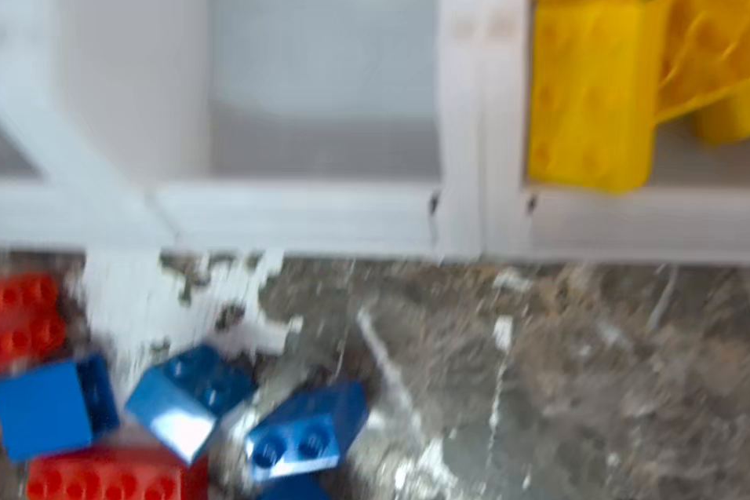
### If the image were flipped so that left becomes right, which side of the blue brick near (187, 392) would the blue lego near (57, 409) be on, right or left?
right

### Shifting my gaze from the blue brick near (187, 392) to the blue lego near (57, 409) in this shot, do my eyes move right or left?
left

